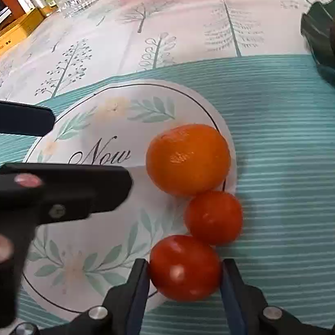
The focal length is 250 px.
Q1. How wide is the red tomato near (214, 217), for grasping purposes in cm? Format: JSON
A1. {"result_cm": 2.9}

